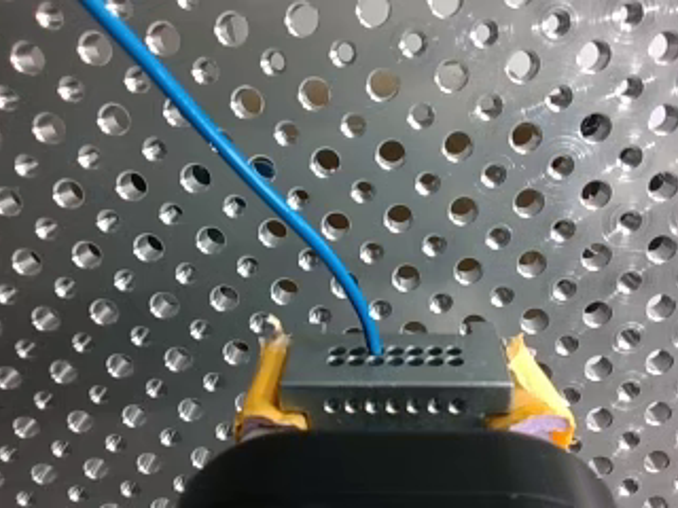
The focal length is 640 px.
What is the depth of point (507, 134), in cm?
18.9
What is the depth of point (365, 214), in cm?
19.9
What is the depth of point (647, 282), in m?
0.205
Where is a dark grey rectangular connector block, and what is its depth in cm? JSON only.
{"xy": [431, 386], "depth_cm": 11.2}
